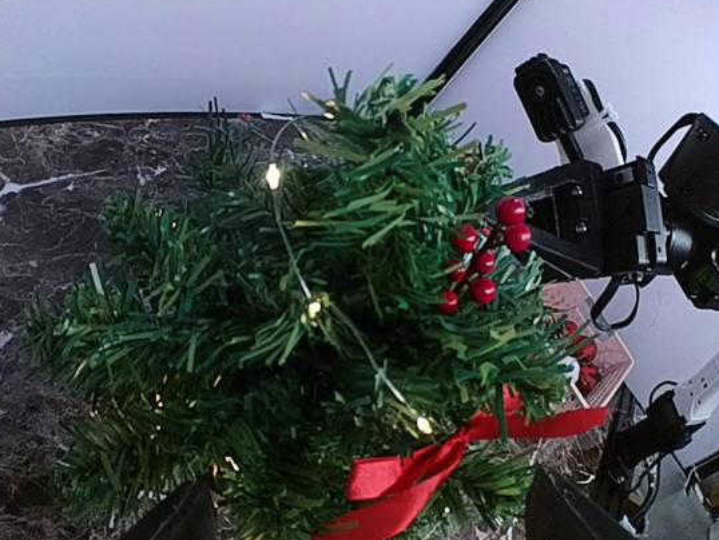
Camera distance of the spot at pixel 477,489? About 13.8 cm
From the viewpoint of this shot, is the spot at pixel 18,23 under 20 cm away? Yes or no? No
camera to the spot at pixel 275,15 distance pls About 51.6 cm
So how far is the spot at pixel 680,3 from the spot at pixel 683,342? About 64.5 cm
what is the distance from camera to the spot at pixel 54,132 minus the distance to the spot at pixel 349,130 About 29.1 cm
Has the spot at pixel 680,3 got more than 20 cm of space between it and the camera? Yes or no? Yes
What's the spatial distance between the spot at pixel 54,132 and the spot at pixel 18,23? About 12.0 cm
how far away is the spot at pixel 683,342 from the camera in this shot About 73.4 cm
